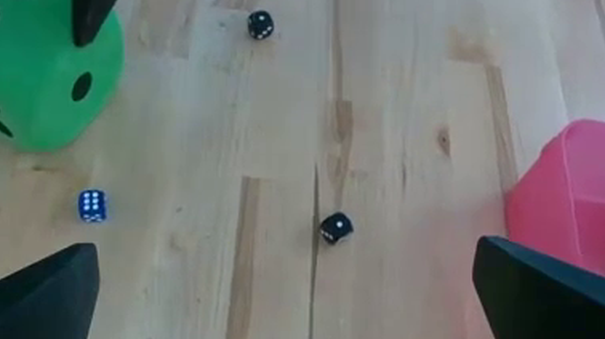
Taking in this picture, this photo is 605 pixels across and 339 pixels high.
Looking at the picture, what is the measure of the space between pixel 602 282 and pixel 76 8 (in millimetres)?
224

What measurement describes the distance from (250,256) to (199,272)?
3.0 centimetres

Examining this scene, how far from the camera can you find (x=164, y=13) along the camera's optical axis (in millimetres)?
353

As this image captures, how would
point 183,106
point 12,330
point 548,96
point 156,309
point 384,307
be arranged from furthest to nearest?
point 548,96 → point 183,106 → point 384,307 → point 156,309 → point 12,330

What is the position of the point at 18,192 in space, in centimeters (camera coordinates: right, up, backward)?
(-15.9, -1.3, -27.8)

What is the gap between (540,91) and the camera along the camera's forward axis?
0.386 meters

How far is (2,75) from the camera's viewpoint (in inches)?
9.09

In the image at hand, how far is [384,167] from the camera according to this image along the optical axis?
0.332 meters

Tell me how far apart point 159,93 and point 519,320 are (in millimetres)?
272

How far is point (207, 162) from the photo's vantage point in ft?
1.016

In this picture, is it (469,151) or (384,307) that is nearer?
(384,307)

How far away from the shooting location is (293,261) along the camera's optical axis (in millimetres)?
293

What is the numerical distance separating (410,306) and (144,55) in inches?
8.87

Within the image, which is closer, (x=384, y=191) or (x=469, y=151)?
(x=384, y=191)

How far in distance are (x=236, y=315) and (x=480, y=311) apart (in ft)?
0.453

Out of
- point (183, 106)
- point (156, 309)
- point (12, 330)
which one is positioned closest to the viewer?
point (12, 330)

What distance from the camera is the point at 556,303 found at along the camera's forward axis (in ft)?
0.286

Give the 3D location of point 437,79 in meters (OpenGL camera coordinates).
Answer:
(0.092, 0.062, -0.373)

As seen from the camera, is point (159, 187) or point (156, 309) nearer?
point (156, 309)

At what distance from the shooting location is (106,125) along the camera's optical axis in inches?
12.09

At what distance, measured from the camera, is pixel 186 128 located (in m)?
0.317

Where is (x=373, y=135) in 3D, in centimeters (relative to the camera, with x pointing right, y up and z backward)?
(4.4, 2.2, -34.1)

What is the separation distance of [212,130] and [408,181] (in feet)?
0.412
